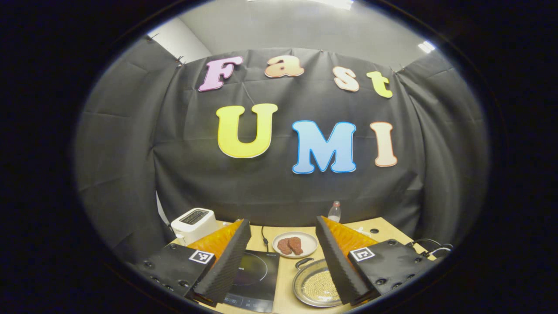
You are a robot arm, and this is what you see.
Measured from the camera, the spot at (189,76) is 0.884 m away.
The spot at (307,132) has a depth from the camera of 0.798 m.
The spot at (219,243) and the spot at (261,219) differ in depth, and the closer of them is the spot at (219,243).
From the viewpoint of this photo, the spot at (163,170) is 0.761 m away.
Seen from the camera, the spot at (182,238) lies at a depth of 0.379 m.
